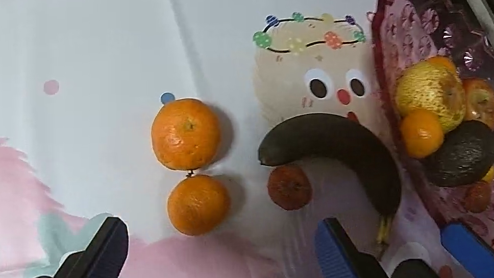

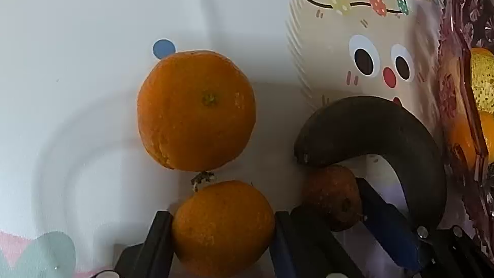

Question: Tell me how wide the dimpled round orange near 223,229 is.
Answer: Around 3.6 cm across.

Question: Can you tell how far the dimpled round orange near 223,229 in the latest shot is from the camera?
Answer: Around 9.8 cm.

